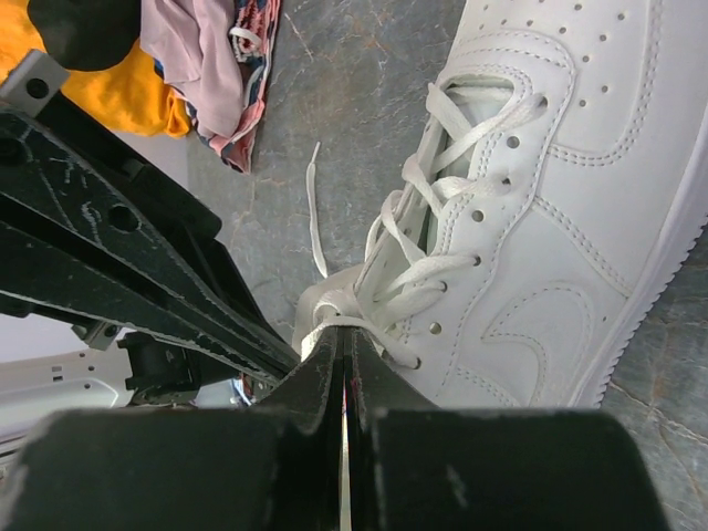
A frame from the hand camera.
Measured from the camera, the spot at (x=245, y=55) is 40.4 cm away.
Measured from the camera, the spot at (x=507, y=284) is 13.9 cm away.
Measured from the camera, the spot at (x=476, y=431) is 3.3 cm away.
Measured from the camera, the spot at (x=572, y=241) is 13.8 cm away.
